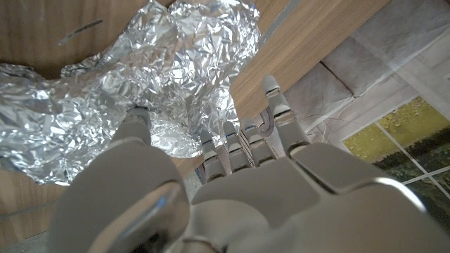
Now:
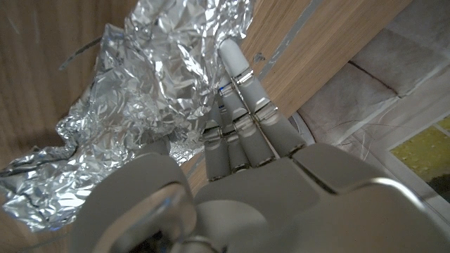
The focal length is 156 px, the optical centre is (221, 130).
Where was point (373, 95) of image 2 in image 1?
[335, 93]
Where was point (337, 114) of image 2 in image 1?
[306, 108]
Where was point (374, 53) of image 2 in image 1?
[339, 57]
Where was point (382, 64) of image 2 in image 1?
[346, 67]
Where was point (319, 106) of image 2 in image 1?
[291, 98]
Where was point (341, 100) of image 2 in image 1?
[310, 95]
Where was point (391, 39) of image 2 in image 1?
[354, 46]
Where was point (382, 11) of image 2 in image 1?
[346, 21]
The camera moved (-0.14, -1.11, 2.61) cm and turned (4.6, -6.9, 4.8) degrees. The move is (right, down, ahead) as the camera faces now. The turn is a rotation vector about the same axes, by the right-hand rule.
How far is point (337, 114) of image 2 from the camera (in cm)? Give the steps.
Same point in image 1: (306, 108)
Lens distortion: small
Without the rotation = (306, 108) rotated by (-4.6, 6.9, -4.8) degrees = (329, 111)
Shift in x = 329 − 337 = -8 px, too small to triangulate
Depth ≈ 40.5 cm
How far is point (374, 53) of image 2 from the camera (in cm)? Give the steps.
Same point in image 1: (339, 57)
Lens distortion: small, but non-square pixels can throw off triangulation
Depth ≈ 28.3 cm
